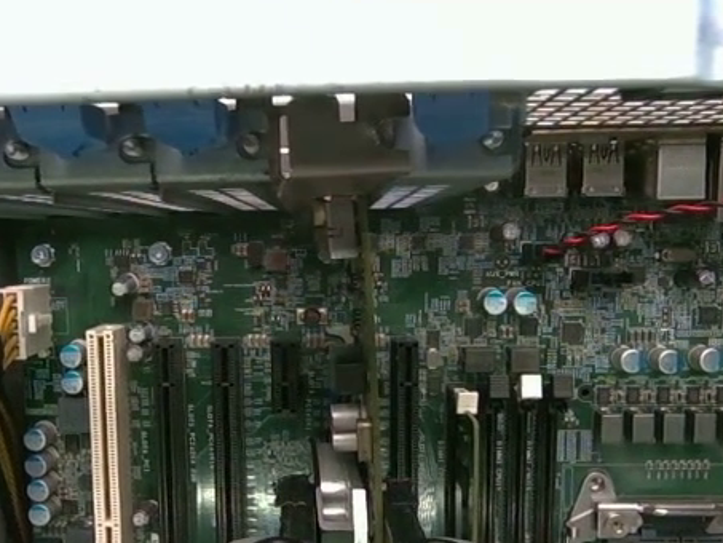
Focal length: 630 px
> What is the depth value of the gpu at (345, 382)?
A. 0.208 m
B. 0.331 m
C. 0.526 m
A. 0.208 m
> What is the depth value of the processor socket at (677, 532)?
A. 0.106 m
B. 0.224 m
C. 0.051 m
B. 0.224 m
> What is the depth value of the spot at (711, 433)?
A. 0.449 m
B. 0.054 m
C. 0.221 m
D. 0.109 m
C. 0.221 m
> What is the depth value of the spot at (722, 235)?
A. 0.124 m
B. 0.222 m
B. 0.222 m
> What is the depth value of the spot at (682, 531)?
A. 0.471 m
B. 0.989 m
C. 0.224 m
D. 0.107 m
C. 0.224 m
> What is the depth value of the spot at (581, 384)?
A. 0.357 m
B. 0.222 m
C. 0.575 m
B. 0.222 m
